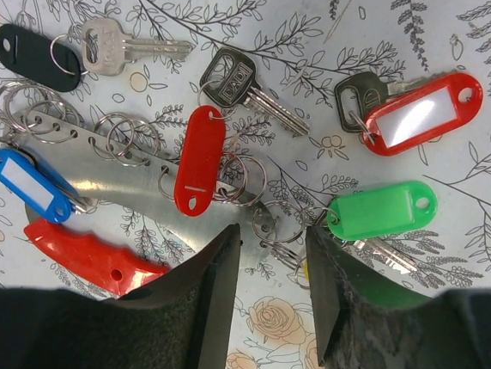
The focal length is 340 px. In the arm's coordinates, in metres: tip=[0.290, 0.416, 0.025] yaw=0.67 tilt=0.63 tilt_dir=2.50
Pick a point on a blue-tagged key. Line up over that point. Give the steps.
Blue-tagged key: at (17, 174)
Spot straight below the gripper: (279, 218)
Gap right in the picture ~ -0.137 m
Gap up in the picture ~ 0.019 m
Picture right, in the arm's axes = (cos(yaw), sin(yaw)) = (cos(0.67), sin(0.67)) = (0.784, 0.621)
Picture up, in the arm's axes = (-sin(yaw), cos(yaw)) = (-0.621, 0.784)
Move = gap right * picture right + gap up * picture up = -0.137 * (0.784, 0.621) + 0.019 * (-0.621, 0.784) = (-0.119, -0.070) m
Goal = tip + move = (0.290, 0.416) + (-0.119, -0.070) = (0.171, 0.346) m
Distance to move = sqrt((-0.119)**2 + (-0.070)**2) = 0.138 m
Lined up before moving (within 0.02 m)? 0.138 >= 0.02, so no
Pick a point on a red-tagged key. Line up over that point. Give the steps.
Red-tagged key: at (206, 131)
Spot straight below the gripper: (279, 218)
Gap right in the picture ~ -0.029 m
Gap up in the picture ~ 0.042 m
Picture right, in the arm's axes = (cos(yaw), sin(yaw)) = (cos(0.67), sin(0.67)) = (0.784, 0.621)
Picture up, in the arm's axes = (-sin(yaw), cos(yaw)) = (-0.621, 0.784)
Move = gap right * picture right + gap up * picture up = -0.029 * (0.784, 0.621) + 0.042 * (-0.621, 0.784) = (-0.049, 0.015) m
Goal = tip + move = (0.290, 0.416) + (-0.049, 0.015) = (0.241, 0.431) m
Distance to move = sqrt((-0.049)**2 + 0.015**2) = 0.051 m
Lined up before moving (within 0.02 m)? 0.051 >= 0.02, so no
